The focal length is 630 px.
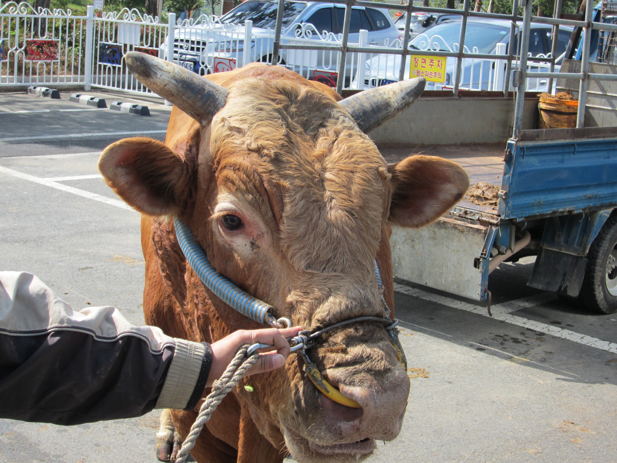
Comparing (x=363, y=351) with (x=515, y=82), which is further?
(x=515, y=82)

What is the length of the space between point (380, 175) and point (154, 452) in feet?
7.74

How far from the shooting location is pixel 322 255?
2119mm

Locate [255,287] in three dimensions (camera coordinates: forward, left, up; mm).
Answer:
(2285, 190, -202)

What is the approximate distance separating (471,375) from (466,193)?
1579mm

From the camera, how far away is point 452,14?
730 centimetres

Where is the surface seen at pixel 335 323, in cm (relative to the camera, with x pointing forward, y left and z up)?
(202, -9, -29)

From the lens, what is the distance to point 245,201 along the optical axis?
231cm

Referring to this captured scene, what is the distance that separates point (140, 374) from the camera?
1910mm

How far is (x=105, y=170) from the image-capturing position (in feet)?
7.64

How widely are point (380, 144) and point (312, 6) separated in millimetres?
8768

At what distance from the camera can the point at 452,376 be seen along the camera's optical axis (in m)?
4.80

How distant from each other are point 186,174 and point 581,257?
4534mm

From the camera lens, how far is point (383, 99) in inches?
118

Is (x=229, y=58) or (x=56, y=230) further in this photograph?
(x=229, y=58)

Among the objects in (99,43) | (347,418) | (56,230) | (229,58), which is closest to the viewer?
(347,418)

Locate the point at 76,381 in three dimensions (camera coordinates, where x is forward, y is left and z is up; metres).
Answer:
(1.83, 0.67, -0.43)

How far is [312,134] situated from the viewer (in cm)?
245

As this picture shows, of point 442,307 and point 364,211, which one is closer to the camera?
point 364,211

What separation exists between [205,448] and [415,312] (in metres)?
3.10

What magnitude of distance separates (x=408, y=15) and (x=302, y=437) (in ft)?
19.2

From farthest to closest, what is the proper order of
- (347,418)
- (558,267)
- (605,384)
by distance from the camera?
(558,267) → (605,384) → (347,418)

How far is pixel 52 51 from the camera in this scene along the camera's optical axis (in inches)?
681
